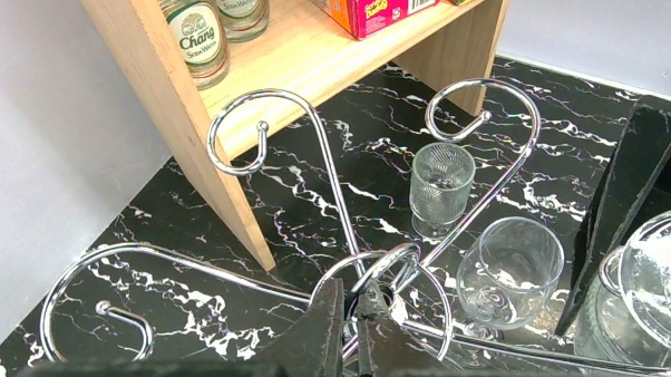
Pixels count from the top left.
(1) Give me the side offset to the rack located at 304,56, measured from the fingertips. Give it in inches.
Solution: left 1.9
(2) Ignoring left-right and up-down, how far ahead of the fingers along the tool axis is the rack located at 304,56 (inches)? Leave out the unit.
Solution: 12.8
